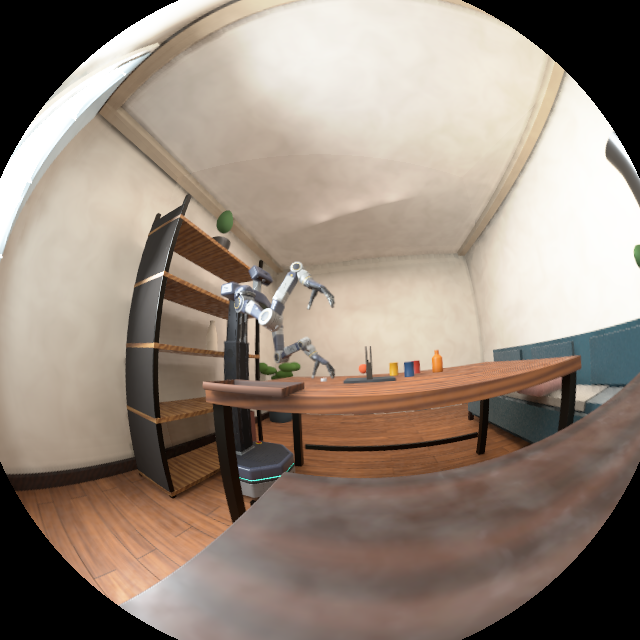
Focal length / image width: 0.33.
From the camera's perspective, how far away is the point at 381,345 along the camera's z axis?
3316 millimetres

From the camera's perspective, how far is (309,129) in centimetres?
125.1

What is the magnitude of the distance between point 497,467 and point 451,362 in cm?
355.2

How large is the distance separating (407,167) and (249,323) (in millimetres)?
2840

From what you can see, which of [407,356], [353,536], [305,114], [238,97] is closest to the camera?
[353,536]

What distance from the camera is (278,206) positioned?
225.4cm

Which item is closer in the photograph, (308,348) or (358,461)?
(308,348)

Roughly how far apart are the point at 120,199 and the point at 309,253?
2.889 meters

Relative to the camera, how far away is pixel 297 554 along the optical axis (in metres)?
0.059

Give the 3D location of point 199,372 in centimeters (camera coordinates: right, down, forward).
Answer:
(-124.5, 54.3, 189.0)

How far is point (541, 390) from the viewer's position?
0.794 metres

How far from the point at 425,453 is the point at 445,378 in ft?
3.924

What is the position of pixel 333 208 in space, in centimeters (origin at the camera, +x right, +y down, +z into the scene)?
(16.6, -136.9, 234.1)

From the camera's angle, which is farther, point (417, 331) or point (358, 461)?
point (417, 331)

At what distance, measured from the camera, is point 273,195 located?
2.058 metres

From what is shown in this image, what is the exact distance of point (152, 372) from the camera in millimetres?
883

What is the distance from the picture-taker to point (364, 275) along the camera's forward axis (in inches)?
142.17

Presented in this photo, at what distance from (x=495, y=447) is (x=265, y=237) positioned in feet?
12.200

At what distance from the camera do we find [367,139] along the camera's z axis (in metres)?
1.343

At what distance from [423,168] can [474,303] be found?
99.84 inches

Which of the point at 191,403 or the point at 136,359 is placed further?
the point at 191,403

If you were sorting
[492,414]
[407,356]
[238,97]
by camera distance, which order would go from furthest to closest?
[407,356]
[492,414]
[238,97]

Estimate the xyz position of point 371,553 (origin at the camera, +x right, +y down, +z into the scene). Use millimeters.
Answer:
(26, 119, 57)
